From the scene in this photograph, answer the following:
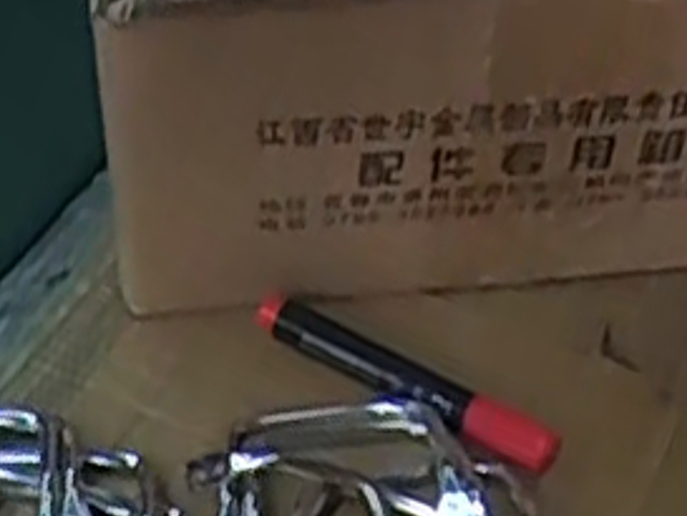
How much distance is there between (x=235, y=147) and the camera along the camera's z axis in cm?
57.9

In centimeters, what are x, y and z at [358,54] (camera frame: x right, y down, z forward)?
(0.5, -7.4, 54.9)

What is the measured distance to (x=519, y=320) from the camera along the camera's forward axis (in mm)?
637

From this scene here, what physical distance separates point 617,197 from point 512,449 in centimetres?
11.4

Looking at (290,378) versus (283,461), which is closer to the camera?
(283,461)

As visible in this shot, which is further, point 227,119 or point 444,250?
point 444,250

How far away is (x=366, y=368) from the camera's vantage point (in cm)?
60.1

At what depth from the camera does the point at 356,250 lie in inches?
24.41

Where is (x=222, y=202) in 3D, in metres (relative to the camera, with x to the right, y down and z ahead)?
(-0.049, -0.022, 0.600)

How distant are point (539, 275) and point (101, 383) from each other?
19.1cm

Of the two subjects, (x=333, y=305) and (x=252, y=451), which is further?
(x=333, y=305)

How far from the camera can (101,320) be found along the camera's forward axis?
63.0 cm

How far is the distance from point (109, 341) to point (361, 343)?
107 millimetres

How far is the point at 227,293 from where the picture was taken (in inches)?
24.73

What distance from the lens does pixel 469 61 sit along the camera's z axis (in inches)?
21.98

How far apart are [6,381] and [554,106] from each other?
0.247 metres

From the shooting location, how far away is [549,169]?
600 millimetres

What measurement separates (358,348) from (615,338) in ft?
0.363

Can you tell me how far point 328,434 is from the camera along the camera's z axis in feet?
1.879

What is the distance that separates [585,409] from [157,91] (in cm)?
21.9

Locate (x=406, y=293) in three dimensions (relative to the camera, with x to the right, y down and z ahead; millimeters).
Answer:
(27, 15, 639)
